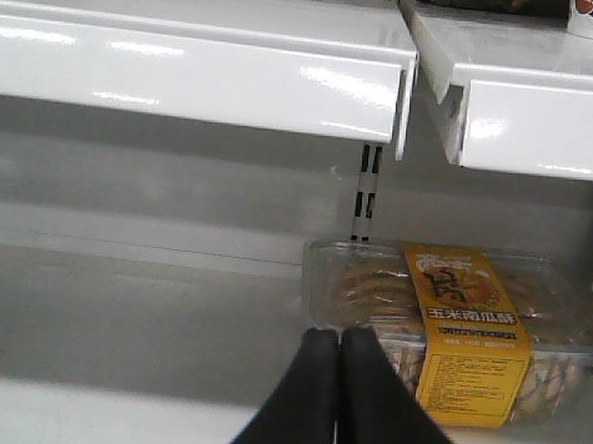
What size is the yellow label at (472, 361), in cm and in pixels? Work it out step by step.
True span ≈ 15.2 cm
Edge pixels: (462, 249), (478, 426)
Span in pixels = sqrt((478 - 462)^2 + (426 - 249)^2) = 178 px
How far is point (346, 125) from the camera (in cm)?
22.3
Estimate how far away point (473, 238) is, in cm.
62.9
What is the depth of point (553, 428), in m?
0.489
